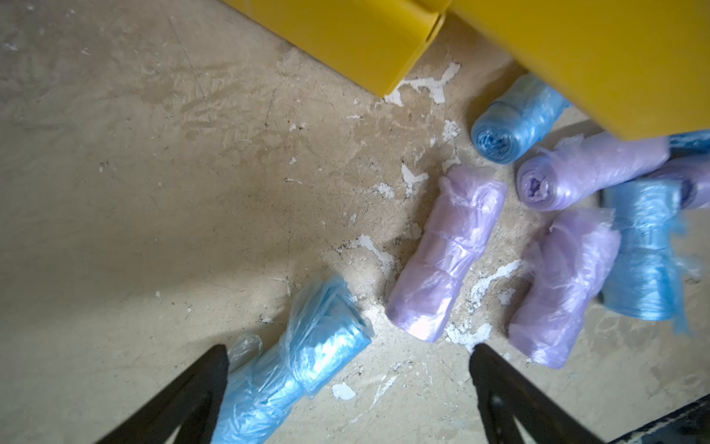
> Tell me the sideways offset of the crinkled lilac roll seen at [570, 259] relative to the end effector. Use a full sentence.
For the fingers to line up with the crinkled lilac roll seen at [570, 259], the hand should shift 14.8 centimetres right.
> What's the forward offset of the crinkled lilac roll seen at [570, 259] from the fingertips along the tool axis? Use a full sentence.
The gripper's remaining advance to be level with the crinkled lilac roll seen at [570, 259] is 7.6 centimetres.
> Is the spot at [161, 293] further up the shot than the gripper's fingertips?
Yes.
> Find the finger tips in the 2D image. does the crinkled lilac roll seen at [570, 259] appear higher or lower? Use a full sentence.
In the 2D image, the crinkled lilac roll seen at [570, 259] appears higher than the finger tips.
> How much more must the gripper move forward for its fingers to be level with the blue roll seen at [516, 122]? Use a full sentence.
The approach depth from the fingertips to the blue roll seen at [516, 122] is about 9.7 centimetres.
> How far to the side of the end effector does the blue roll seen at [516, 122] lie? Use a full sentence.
Taken left-right from the claw, the blue roll seen at [516, 122] is located 9.9 centimetres right.
